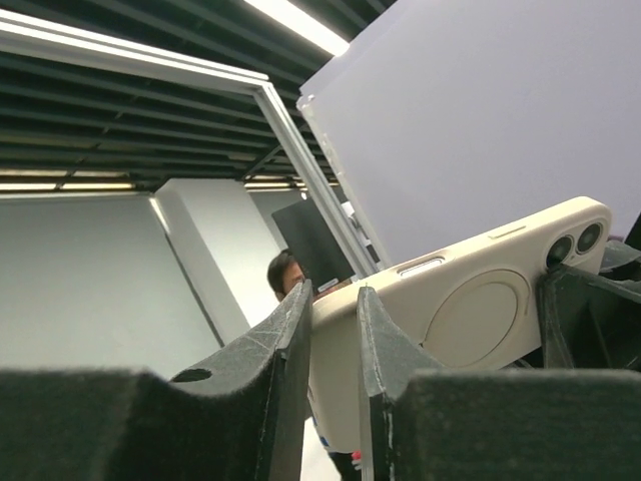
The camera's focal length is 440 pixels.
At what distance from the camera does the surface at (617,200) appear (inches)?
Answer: about 23.0 inches
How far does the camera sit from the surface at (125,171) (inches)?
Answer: about 133.1 inches
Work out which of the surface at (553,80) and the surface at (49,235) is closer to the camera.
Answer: the surface at (553,80)
